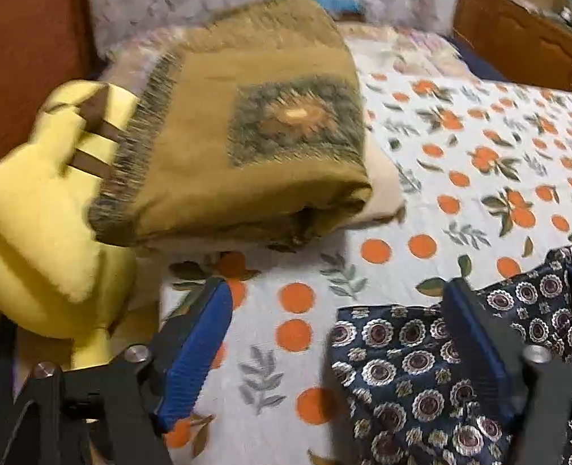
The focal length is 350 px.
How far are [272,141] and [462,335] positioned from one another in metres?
0.154

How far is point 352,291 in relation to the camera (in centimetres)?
19.9

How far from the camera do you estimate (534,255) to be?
0.210 metres

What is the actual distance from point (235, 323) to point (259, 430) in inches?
2.38

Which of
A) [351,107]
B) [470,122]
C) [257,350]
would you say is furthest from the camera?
[470,122]

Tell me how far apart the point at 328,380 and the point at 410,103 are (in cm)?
29.0

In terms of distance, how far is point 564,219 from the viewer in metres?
0.234

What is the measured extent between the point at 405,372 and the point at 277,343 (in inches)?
2.69

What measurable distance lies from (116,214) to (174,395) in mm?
152

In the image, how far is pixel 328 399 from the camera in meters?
0.160

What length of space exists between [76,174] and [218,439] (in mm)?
357

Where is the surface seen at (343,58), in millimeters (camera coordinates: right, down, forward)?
(46, -149, 271)

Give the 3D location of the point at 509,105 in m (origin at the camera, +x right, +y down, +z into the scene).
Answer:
(0.277, -0.157, 0.352)

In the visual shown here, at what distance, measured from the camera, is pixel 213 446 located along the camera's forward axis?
0.145 meters

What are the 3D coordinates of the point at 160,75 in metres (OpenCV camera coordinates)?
(-0.112, -0.131, 0.266)

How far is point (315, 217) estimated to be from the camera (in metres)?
0.207

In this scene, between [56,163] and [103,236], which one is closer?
[103,236]

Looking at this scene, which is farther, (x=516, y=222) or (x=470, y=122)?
(x=470, y=122)

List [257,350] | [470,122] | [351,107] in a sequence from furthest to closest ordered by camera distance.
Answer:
[470,122] > [351,107] > [257,350]

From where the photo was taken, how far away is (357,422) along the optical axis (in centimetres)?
13.4

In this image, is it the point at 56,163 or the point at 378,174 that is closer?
the point at 378,174

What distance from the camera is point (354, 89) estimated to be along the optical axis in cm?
24.1

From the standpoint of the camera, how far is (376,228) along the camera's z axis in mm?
228
